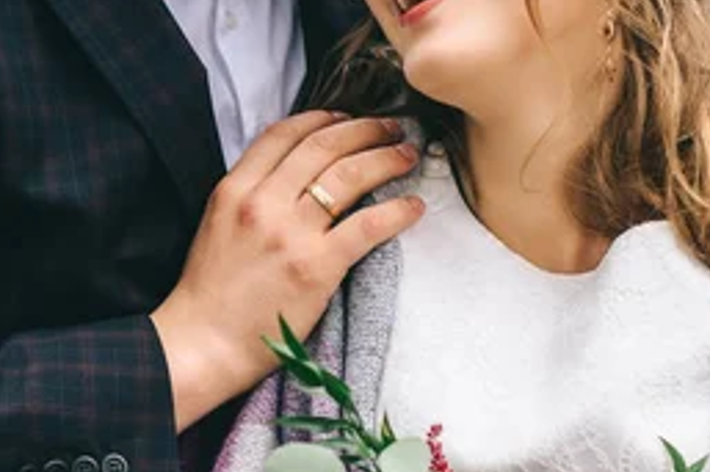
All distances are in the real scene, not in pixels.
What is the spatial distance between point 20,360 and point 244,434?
0.22m

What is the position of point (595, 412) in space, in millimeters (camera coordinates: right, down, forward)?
(223, 164, 1676)

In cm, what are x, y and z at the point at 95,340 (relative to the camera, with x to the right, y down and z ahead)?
(-24, 10, 161)

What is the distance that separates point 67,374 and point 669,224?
60 cm

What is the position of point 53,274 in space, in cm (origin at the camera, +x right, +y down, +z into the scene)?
(-28, 4, 166)

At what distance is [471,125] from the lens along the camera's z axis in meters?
1.86

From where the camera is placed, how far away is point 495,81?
1.69 metres

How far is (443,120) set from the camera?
1897 millimetres

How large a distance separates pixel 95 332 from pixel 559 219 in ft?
1.62

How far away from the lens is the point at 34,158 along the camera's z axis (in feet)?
5.37

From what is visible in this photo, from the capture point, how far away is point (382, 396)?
1.72m

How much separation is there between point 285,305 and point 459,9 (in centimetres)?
32

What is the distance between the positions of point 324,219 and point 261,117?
0.19 meters

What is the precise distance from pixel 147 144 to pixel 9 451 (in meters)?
0.32

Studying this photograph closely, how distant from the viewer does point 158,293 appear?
5.67 ft

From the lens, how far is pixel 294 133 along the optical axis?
1767mm

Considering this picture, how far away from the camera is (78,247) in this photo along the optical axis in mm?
1653

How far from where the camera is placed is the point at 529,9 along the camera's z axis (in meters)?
1.68
